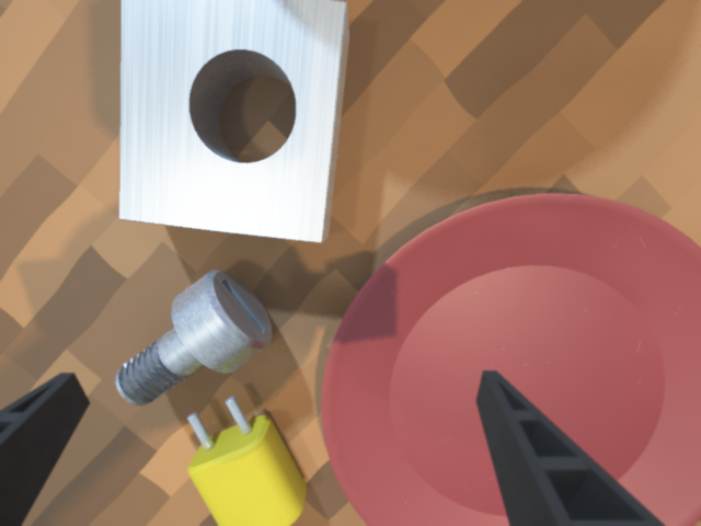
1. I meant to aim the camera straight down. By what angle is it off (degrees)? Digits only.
10
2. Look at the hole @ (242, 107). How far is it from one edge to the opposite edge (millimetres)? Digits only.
37
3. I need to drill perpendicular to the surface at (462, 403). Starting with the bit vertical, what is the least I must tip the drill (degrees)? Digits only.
0
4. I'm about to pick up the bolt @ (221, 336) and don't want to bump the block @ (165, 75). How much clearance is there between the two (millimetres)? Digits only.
18
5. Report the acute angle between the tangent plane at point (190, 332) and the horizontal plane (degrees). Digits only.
15
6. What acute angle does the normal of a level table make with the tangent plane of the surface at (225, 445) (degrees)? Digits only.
0
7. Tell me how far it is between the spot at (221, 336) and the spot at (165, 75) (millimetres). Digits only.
92
